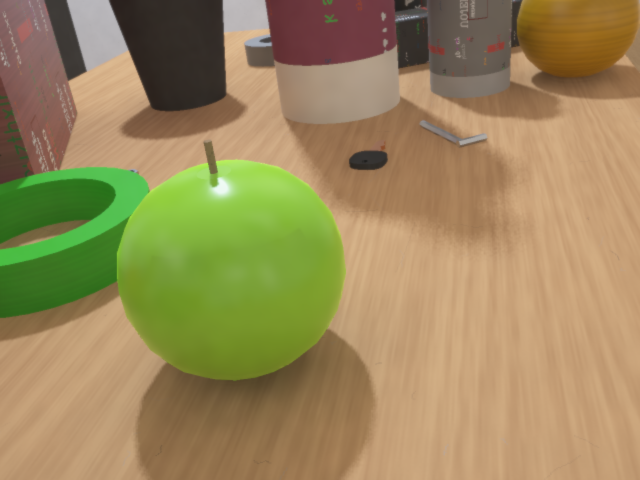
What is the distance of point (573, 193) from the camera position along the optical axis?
1.027 feet

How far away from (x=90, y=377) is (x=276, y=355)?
0.254 feet

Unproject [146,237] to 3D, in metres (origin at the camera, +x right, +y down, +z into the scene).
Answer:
(-0.050, -0.001, 0.190)

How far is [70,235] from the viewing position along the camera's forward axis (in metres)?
0.280

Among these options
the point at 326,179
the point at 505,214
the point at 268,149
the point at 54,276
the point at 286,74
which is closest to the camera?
the point at 54,276

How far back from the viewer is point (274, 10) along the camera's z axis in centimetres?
43.3

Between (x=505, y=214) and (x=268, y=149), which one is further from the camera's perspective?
(x=268, y=149)

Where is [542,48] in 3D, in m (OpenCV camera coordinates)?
(0.154, -0.132, 0.453)

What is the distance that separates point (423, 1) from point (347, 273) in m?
0.409

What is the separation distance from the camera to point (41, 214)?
349 mm

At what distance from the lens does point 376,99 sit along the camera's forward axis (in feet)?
1.474

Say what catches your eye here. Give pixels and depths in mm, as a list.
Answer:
- hex key (453, 137): 387 mm

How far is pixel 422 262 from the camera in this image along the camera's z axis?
0.896 feet

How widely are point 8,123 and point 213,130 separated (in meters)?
0.151

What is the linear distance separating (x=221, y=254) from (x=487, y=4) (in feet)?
1.086

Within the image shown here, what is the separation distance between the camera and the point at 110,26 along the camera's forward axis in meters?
2.977

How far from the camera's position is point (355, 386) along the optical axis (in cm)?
21.0

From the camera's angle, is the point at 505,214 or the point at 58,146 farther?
the point at 58,146
